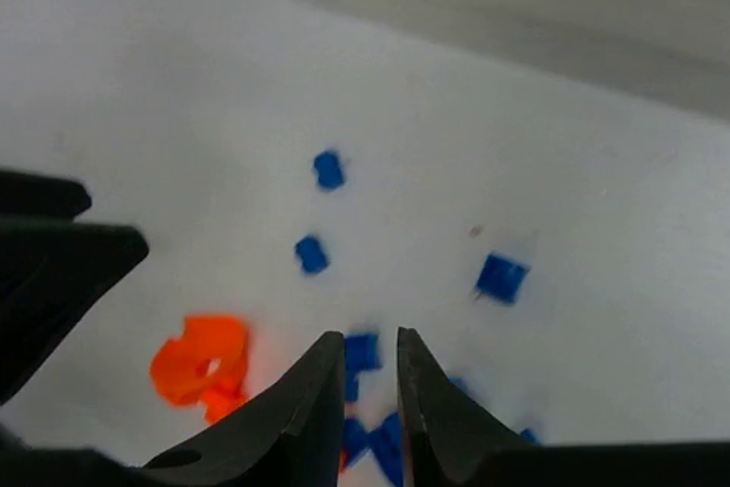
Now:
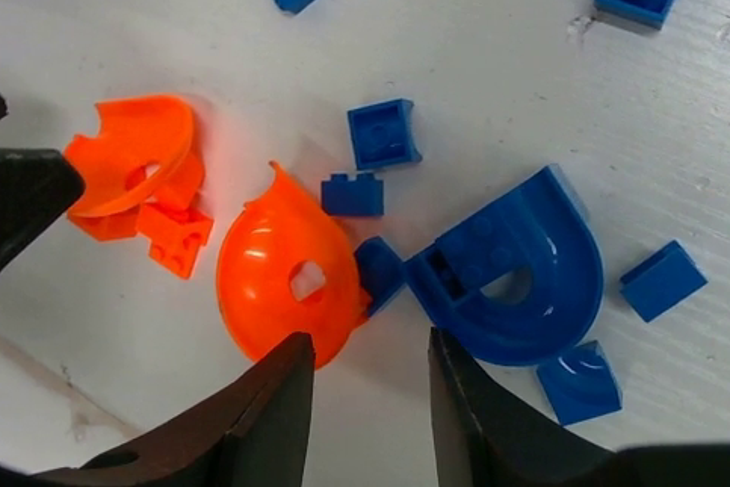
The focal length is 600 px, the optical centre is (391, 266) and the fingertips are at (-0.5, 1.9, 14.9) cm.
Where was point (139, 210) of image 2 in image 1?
[203, 391]
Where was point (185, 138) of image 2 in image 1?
[238, 344]
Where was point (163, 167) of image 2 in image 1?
[222, 363]
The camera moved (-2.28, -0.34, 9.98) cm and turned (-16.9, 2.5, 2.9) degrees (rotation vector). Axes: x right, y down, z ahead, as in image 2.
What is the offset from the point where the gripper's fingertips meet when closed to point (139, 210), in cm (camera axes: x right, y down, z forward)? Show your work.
Same point in image 1: (203, 391)
Lens distortion: small
With the camera's turn undone = (203, 391) rotated by (16.9, -2.5, -2.9) degrees = (180, 223)
Parallax in x = 180 - 139 = 41 px
Pixels from centre = 180 - 391 = -211 px
Depth = (focal length · move right - pixels from centre · move ahead) / parallax = (600 · (-2.28) - (-211) · 9.98) / 41 = (-1368 - (-2105.78)) / 41 = 737.78 / 41 = 18.0 cm
Right of the camera = (x - centre x) · depth / focal length = (139 - 391) · 18.0 / 600 = -7.6 cm
Down from the camera = (y - centre y) · depth / focal length = (210 - 266) · 18.0 / 600 = -1.7 cm
Offset = (right, down, depth) - fingertips = (-7.6, -1.7, 18.0) - (-0.5, 1.9, 14.9) = (-7.1, -3.6, 3.1) cm
Between the fingers? no
